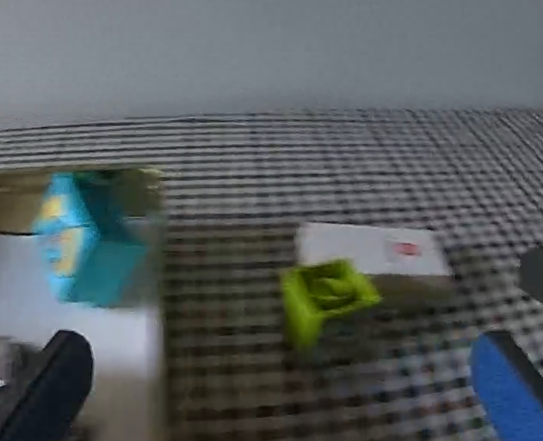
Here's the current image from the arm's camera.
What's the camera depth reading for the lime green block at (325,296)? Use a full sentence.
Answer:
In this image, the depth of the lime green block at (325,296) is roughly 0.203 metres.
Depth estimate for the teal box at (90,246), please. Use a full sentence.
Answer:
The distance from the camera to the teal box at (90,246) comes out to 0.201 metres.
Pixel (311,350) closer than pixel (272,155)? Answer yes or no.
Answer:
yes
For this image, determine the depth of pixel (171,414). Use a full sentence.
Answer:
Measured from the camera, pixel (171,414) is 0.191 metres away.
